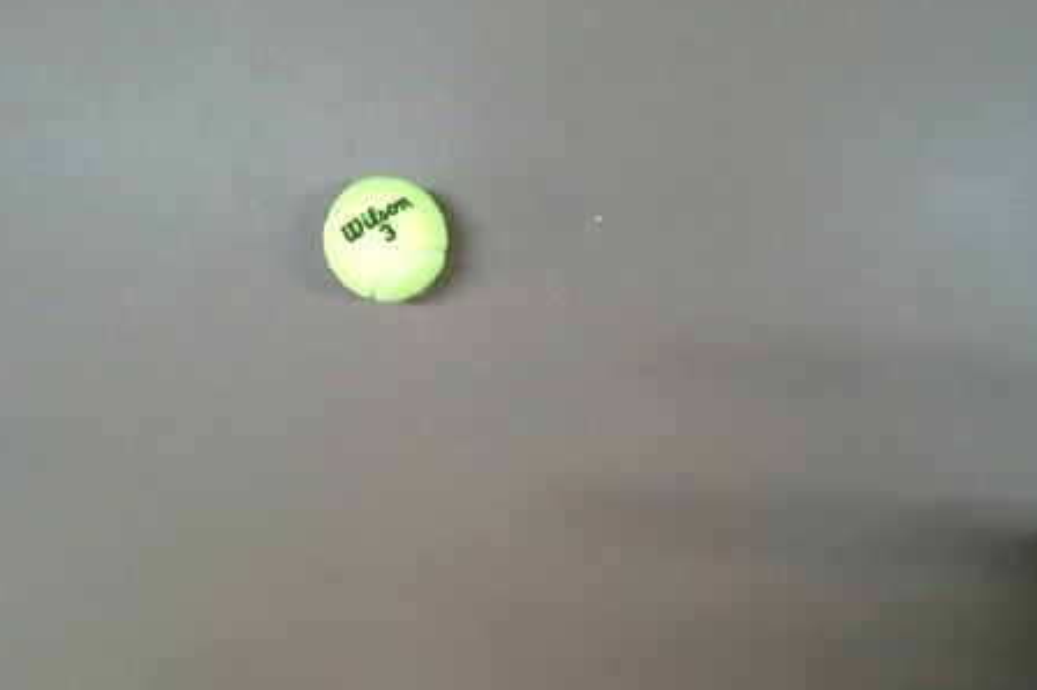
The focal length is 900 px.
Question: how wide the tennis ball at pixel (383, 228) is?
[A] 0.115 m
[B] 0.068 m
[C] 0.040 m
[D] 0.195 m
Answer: [B]

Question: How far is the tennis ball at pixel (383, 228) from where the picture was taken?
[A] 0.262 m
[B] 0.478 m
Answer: [B]

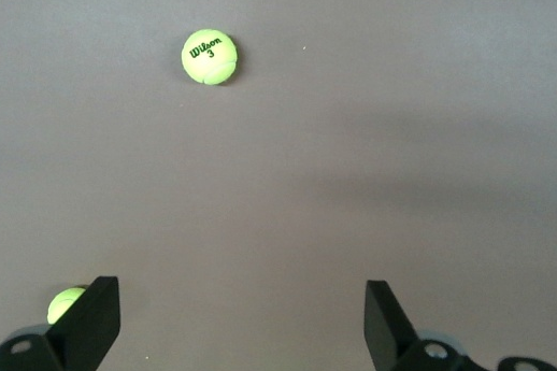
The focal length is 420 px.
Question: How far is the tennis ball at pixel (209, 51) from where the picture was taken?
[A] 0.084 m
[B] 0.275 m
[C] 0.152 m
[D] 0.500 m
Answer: [D]

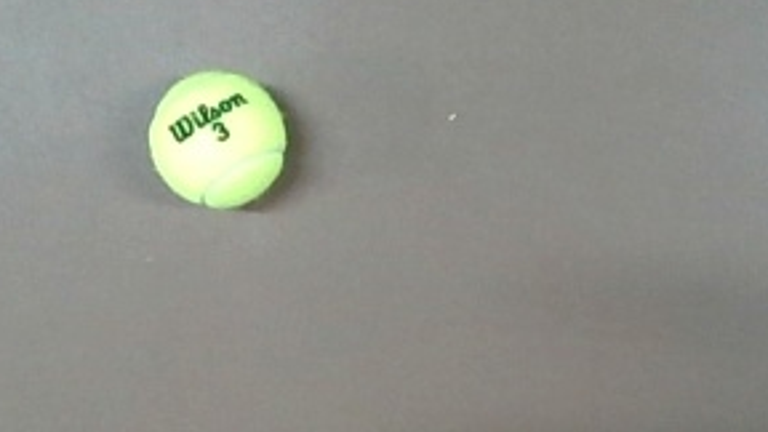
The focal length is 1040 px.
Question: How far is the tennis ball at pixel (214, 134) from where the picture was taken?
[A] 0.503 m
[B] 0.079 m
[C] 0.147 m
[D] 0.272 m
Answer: [A]

